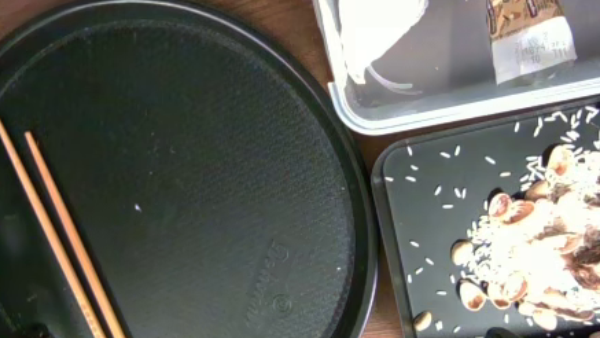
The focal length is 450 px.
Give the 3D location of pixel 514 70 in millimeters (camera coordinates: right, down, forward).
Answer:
(104, -48, 228)

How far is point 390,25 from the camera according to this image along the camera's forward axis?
0.950 ft

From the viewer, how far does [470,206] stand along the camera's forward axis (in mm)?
316

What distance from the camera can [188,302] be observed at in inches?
13.76

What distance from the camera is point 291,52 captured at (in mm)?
313

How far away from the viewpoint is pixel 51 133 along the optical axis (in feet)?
1.13

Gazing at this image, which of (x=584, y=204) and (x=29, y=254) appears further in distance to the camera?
(x=29, y=254)

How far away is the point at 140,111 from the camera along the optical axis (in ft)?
1.09

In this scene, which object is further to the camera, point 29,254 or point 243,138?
point 29,254

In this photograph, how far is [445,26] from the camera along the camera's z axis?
0.976ft

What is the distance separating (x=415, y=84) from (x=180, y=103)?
0.17m

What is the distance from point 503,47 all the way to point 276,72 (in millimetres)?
142

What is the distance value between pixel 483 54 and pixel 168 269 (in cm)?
27.6

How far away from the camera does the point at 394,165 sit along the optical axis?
0.32m

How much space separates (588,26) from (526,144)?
7.9 centimetres

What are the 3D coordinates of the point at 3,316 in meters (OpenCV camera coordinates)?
(-0.267, 0.133, 0.373)

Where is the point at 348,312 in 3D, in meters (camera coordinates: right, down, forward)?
(0.035, 0.106, 0.329)

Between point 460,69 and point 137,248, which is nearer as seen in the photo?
point 460,69

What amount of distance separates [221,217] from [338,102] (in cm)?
12.5

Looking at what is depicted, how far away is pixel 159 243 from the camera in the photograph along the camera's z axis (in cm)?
34.5

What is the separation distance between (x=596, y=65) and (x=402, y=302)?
19.4 cm
